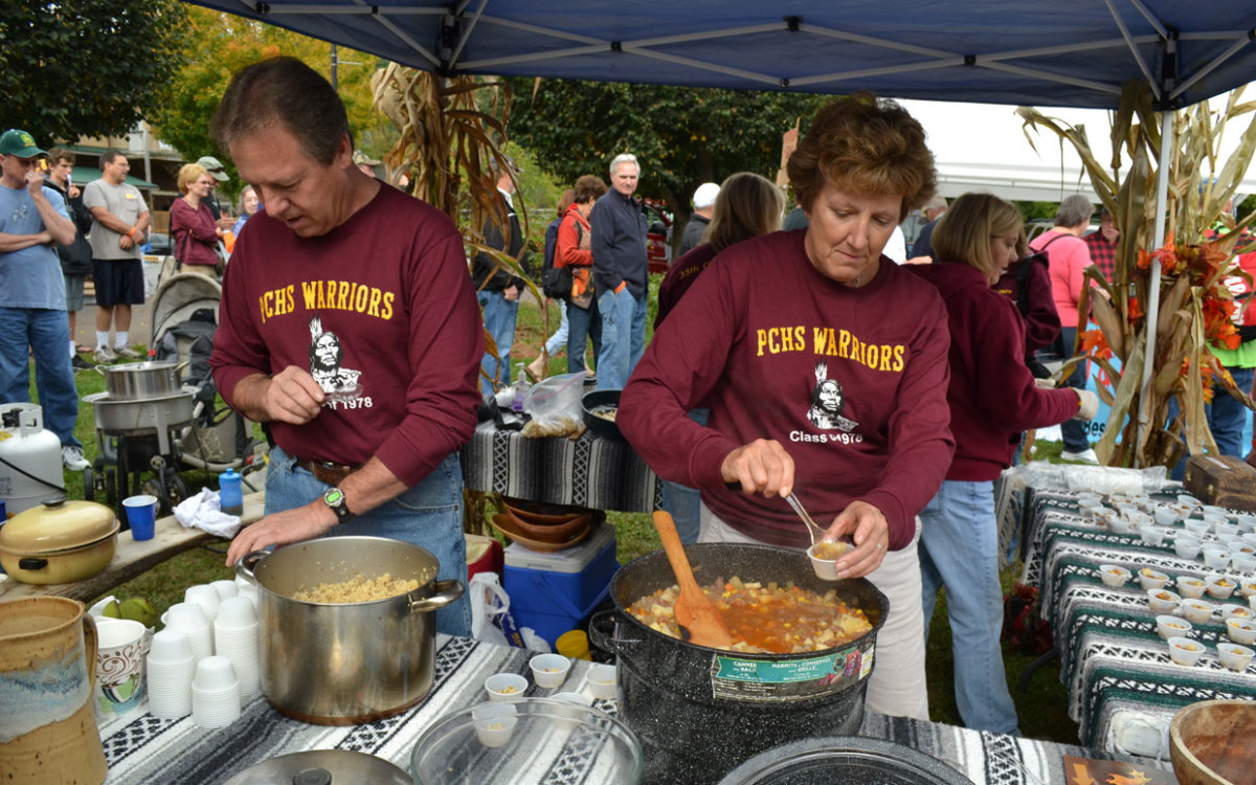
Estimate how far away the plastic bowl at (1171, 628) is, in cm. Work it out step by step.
Endpoints: (1156, 627), (1192, 627)
True size ≈ 8.8 cm
Size in pixels = 1192 − 1156 = 36 px
Focal length ≈ 880 px
Depth = focal length × true size / size in pixels = 880 × 8.8 / 36 = 215.1 cm
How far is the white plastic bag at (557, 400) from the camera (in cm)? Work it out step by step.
Endpoints: (557, 375), (557, 437)
True size ≈ 28.1 cm
Size in pixels = 437 − 375 = 62 px
Depth = focal length × true size / size in pixels = 880 × 28.1 / 62 = 398.8 cm
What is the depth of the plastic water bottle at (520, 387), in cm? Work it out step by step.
Endpoints: (525, 366), (512, 409)
True size ≈ 22.5 cm
Size in pixels = √((525 − 512)² + (409 − 366)²) = 45 px
Depth = focal length × true size / size in pixels = 880 × 22.5 / 45 = 440.0 cm
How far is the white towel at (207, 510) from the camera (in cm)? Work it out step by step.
Endpoints: (175, 506), (240, 526)
True size ≈ 30.2 cm
Size in pixels = √((240 − 175)² + (526 − 506)²) = 68 px
Depth = focal length × true size / size in pixels = 880 × 30.2 / 68 = 390.8 cm
